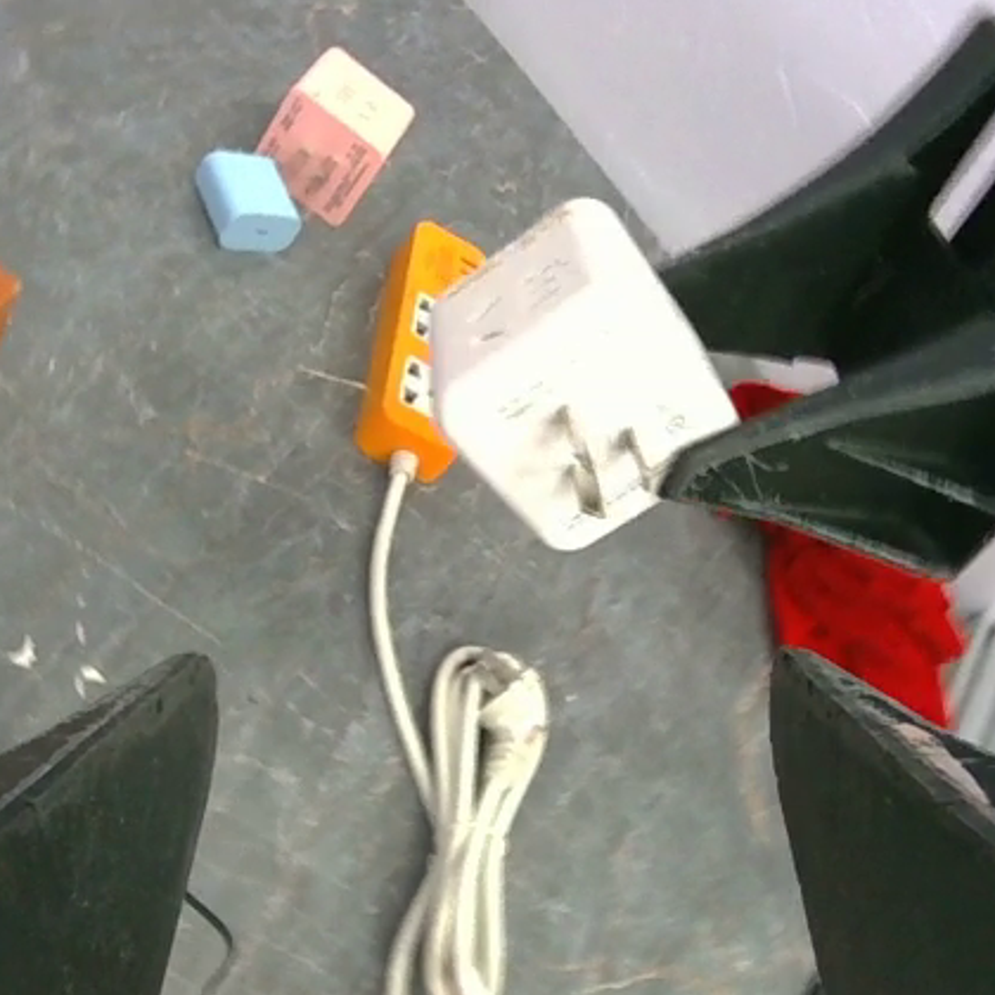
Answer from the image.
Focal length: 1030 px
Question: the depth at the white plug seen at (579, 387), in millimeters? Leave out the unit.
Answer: 226

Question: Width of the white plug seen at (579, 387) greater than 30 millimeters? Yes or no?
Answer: yes

